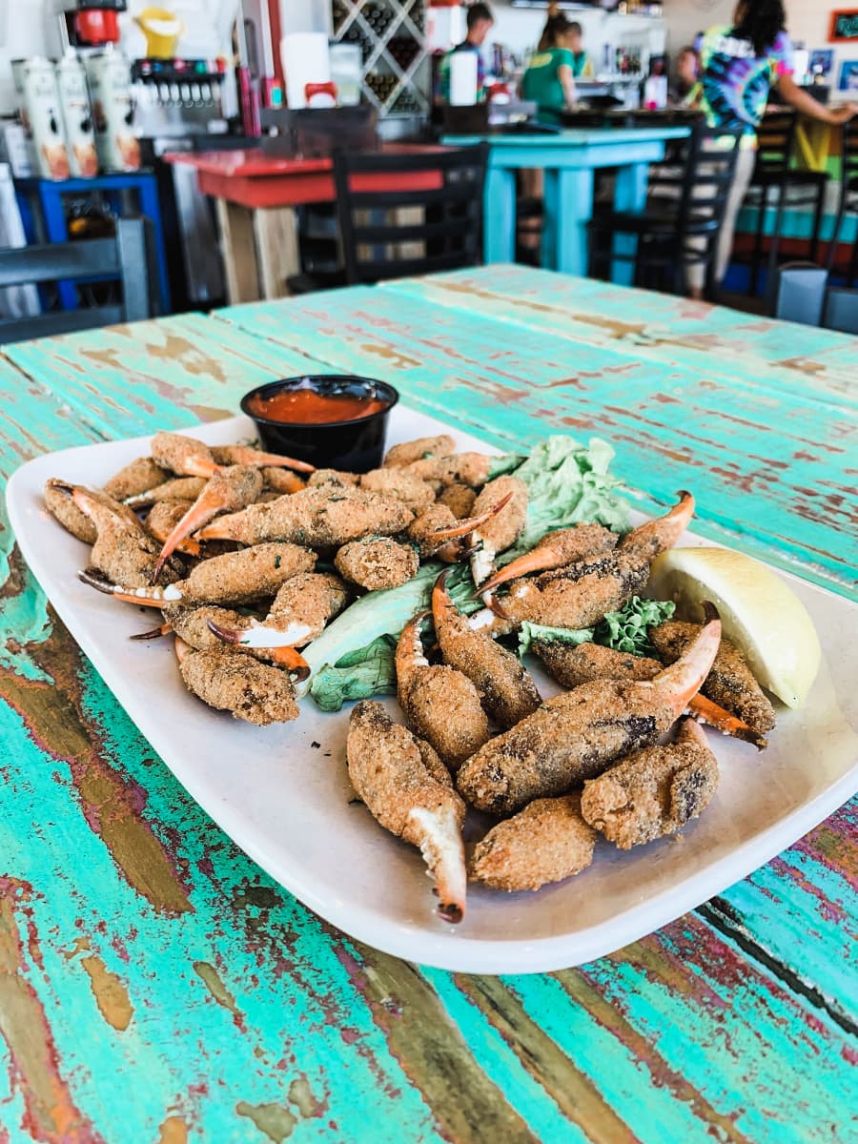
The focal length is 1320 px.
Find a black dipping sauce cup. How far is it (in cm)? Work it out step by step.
Position in the image: (327, 434)
Edge pixels: (241, 411), (387, 428)
Apparent span = √((387 - 241)² + (428 - 411)²) = 147 px
Real span ≈ 6.3 cm
Depth = focal length × real span / apparent span = 1320 × 6.3 / 147 = 56.6 cm
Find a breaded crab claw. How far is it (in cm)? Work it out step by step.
Position in the image: (582, 733)
Edge pixels: (465, 797), (717, 648)
Apparent span = √((717 - 465)² + (797 - 648)²) = 293 px
Real span ≈ 8.6 cm
Depth = focal length × real span / apparent span = 1320 × 8.6 / 293 = 38.7 cm
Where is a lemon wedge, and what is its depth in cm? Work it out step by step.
Position in the image: (745, 612)
Edge pixels: (669, 550), (816, 674)
Apparent span = √((816 - 669)² + (674 - 550)²) = 192 px
Real span ≈ 6.3 cm
Depth = focal length × real span / apparent span = 1320 × 6.3 / 192 = 43.3 cm
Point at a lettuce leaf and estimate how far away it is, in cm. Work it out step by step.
Position in the image: (389, 611)
Edge pixels: (302, 693), (611, 451)
Apparent span = √((611 - 302)² + (693 - 451)²) = 392 px
Real span ≈ 13.8 cm
Depth = focal length × real span / apparent span = 1320 × 13.8 / 392 = 46.5 cm
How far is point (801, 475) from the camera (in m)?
0.625
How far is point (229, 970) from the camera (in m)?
0.367
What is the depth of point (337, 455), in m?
0.569
